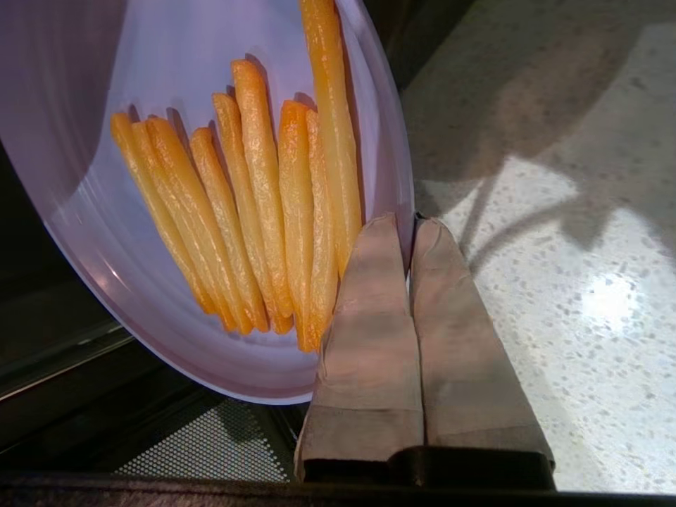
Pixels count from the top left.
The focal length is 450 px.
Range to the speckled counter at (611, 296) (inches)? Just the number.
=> 7
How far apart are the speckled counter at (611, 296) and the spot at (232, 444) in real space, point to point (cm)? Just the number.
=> 22
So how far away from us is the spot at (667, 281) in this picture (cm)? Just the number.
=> 16
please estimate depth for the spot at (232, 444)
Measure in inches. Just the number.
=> 11
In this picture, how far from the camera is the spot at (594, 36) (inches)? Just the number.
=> 6
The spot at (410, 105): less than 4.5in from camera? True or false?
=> false
